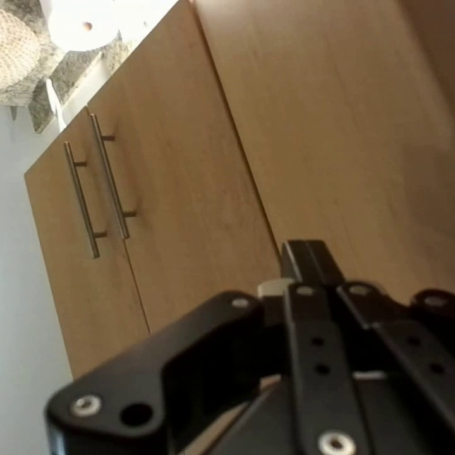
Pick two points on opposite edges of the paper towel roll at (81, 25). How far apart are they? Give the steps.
True size ≈ 14.8 cm
Opposite edges: (47, 25), (117, 25)
Size in pixels = 117 - 47 = 70 px
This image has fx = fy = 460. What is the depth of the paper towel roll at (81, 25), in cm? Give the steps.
Depth = focal length · true size / size in pixels = 460 · 14.8 / 70 = 97.3 cm
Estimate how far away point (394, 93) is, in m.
0.395
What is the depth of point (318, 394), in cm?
8.1
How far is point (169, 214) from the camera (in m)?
0.640
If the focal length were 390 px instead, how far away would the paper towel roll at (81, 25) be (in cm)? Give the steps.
Depth = focal length · true size / size in pixels = 390 · 14.8 / 70 = 82.5 cm
